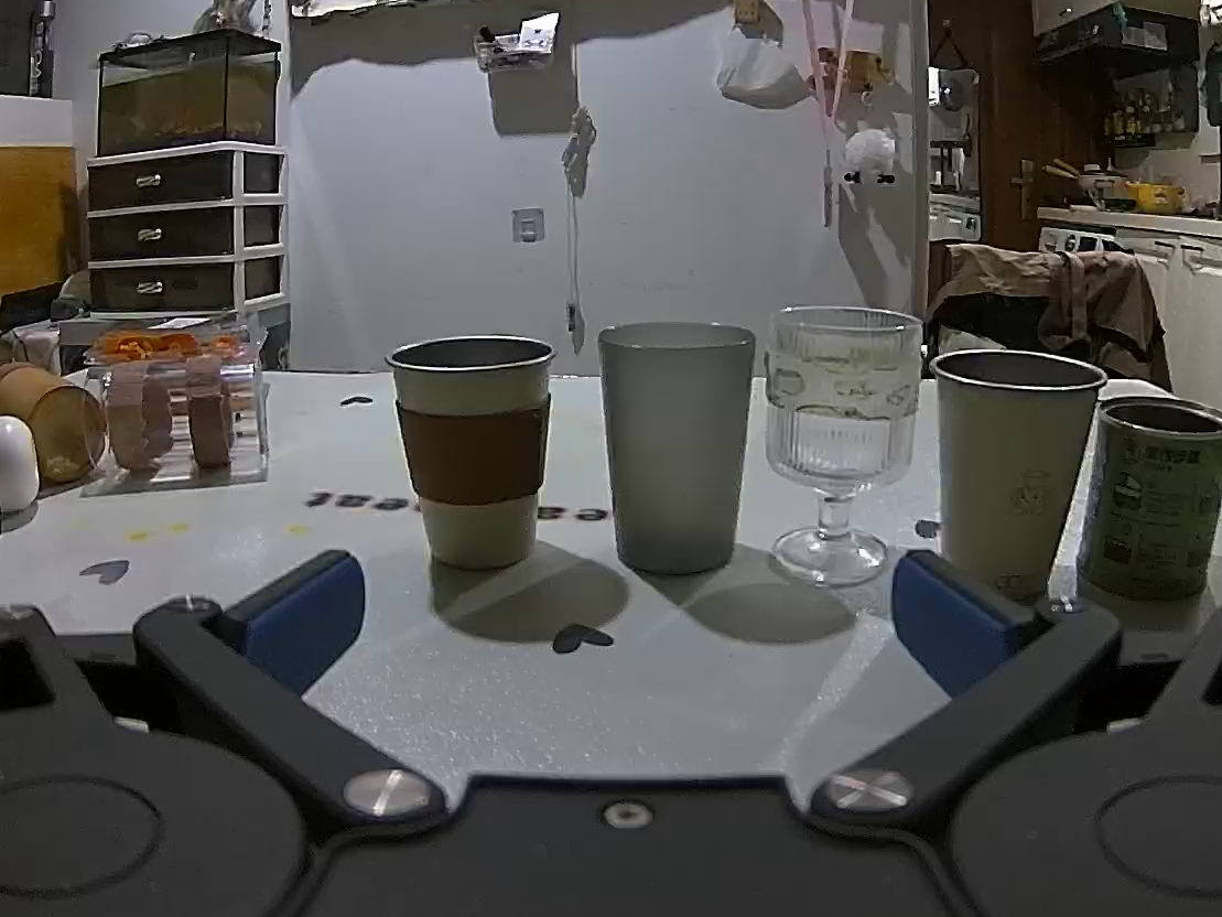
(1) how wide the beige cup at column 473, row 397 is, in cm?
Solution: 6.6
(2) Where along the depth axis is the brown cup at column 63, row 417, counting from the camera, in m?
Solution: 0.460
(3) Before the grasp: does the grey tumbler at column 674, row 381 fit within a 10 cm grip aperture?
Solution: Yes.
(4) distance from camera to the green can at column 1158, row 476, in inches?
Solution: 12.3
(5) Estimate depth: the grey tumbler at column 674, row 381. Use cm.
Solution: 35.7
